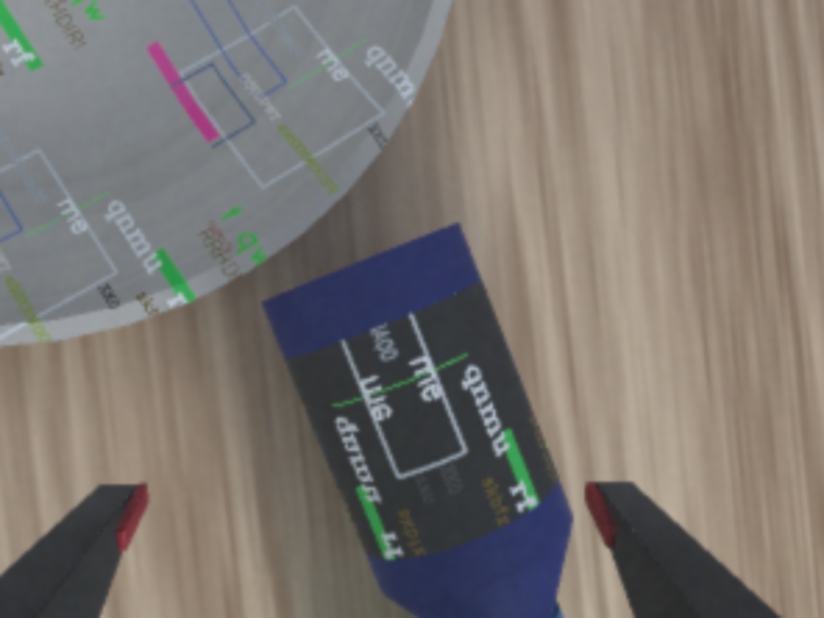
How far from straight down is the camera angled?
15 degrees
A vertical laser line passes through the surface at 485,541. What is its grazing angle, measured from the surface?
84 degrees
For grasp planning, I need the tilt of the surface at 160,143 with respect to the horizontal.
25 degrees
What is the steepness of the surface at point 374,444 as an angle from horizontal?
40 degrees
